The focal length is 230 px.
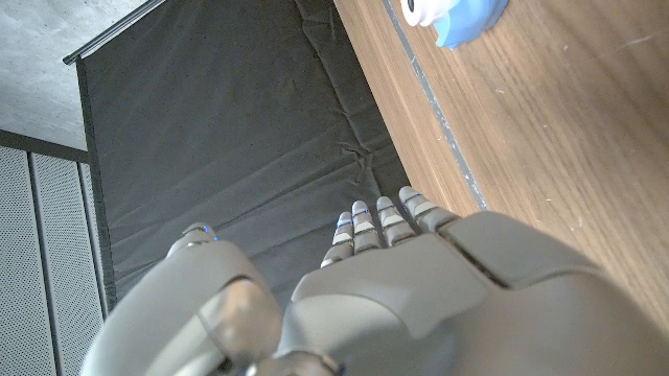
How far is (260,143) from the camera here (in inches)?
24.26

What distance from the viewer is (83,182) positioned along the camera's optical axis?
1.287m

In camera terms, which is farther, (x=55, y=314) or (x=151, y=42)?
(x=55, y=314)

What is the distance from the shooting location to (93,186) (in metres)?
0.702

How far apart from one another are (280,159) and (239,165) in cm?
11.5

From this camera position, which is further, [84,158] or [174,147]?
[84,158]

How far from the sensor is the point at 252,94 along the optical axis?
64.4 centimetres

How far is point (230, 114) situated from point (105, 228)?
47.6 cm

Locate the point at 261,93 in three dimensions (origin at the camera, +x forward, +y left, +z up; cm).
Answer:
(63.9, 18.6, 25.5)

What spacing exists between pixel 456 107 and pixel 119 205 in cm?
86.5

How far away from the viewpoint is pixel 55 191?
3.810 ft

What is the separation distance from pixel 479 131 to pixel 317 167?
0.392m

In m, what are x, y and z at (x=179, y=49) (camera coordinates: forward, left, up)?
(0.720, 0.465, 0.412)

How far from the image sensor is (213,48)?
0.694 metres

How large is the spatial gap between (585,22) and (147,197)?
0.845 m

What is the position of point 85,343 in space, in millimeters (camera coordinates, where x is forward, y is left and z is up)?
(1066, 1118, -627)

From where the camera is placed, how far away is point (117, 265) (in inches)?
25.31

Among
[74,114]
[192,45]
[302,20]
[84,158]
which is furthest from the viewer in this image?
[84,158]

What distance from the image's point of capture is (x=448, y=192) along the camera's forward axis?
1.126ft

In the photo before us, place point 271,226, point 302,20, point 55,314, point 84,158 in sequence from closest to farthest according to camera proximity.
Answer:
1. point 271,226
2. point 302,20
3. point 55,314
4. point 84,158

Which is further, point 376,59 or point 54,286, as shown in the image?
point 54,286

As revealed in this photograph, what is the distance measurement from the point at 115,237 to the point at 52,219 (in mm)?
846

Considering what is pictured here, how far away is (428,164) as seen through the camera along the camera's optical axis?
0.382 meters
